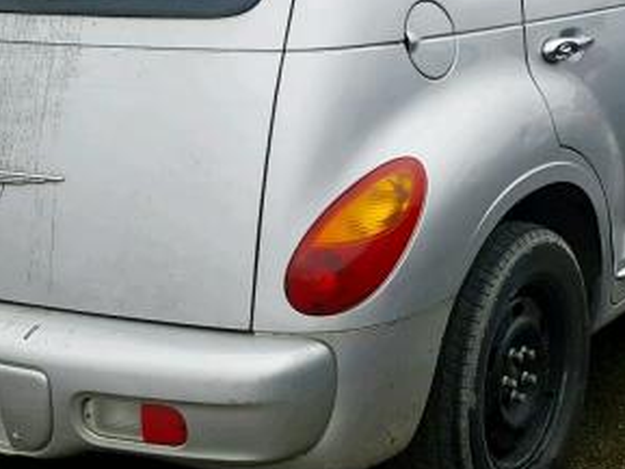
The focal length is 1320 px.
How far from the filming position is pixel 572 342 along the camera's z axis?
3.04 m

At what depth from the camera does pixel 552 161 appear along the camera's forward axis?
281 cm

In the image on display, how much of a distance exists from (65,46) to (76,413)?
0.71 meters

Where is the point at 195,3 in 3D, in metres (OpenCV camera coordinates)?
(-0.22, -0.44, 2.51)

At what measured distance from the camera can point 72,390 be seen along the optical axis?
239 cm

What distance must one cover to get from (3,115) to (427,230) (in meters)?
0.85

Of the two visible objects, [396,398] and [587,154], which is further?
[587,154]

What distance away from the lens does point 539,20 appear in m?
2.89

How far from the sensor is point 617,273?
323 centimetres

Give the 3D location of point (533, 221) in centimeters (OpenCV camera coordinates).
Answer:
(49, -3, 293)

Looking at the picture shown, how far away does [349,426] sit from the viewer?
2423 mm

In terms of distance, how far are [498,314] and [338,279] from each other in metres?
0.49

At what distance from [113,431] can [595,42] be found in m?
1.45

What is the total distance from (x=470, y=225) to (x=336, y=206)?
0.31 m

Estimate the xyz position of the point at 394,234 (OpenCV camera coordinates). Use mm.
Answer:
(148, 0, 2390)

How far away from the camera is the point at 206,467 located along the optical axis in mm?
2448

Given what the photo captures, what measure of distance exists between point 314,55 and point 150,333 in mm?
583

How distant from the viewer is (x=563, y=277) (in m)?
2.91

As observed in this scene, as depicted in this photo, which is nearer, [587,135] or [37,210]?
[37,210]

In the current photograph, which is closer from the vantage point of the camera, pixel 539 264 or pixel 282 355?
pixel 282 355

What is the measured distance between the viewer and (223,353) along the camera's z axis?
233 cm
